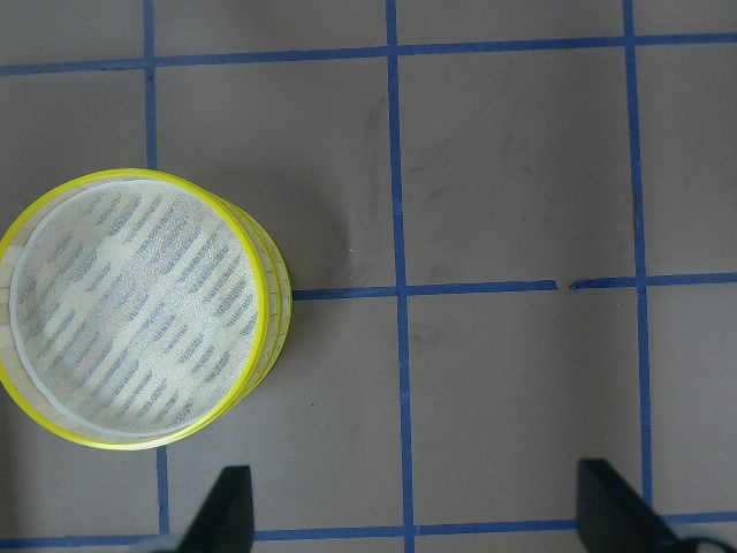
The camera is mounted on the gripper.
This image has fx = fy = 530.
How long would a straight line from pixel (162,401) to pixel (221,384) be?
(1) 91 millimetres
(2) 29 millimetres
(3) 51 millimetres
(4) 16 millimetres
(3) 51 millimetres
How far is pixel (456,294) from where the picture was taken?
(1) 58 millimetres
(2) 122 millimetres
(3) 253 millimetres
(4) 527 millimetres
(4) 527 millimetres
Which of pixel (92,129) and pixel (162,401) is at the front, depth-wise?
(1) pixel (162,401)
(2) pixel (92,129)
(1) pixel (162,401)
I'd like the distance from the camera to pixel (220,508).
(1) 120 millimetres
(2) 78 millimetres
(1) 120 millimetres
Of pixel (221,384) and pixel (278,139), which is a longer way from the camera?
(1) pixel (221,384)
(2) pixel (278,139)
(2) pixel (278,139)
